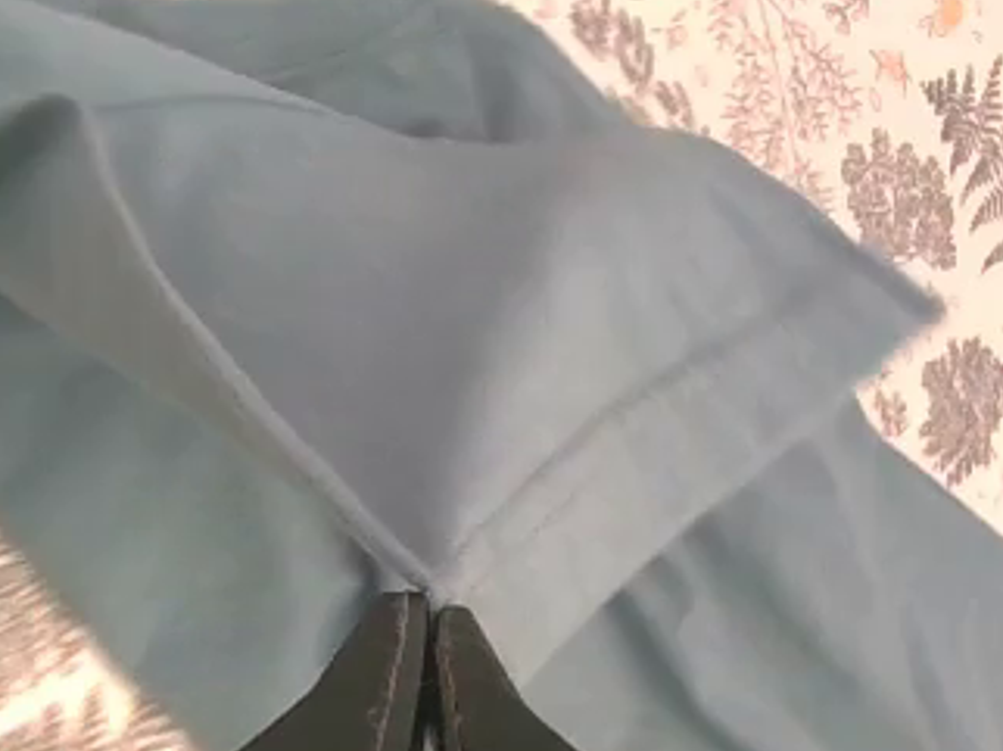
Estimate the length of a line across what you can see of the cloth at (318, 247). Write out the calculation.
Real size ~ 21.5 cm
Edges: (82, 616), (476, 2)
Size in the image = sqrt((476 - 82)**2 + (616 - 2)**2) = 730 px
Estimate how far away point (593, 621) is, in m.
0.395
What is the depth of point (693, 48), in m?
0.422
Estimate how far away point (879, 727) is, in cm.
43.9
